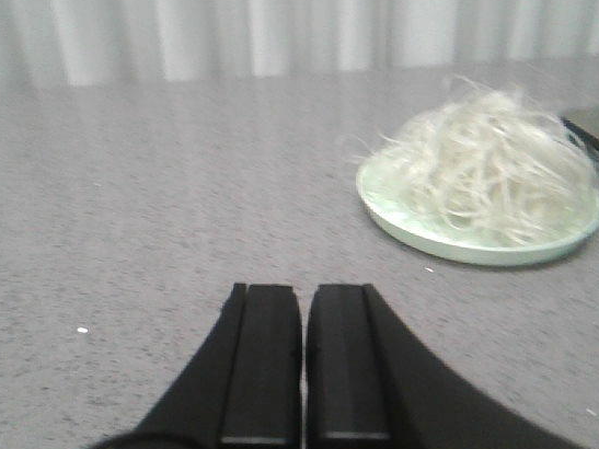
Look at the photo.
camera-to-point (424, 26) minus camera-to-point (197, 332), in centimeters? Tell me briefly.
That's about 45.6 cm.
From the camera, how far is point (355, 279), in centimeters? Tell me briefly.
Its depth is about 36.4 cm.
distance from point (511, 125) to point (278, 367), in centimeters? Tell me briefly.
33.8 cm
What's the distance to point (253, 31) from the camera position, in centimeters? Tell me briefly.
I'd estimate 75.3 cm.
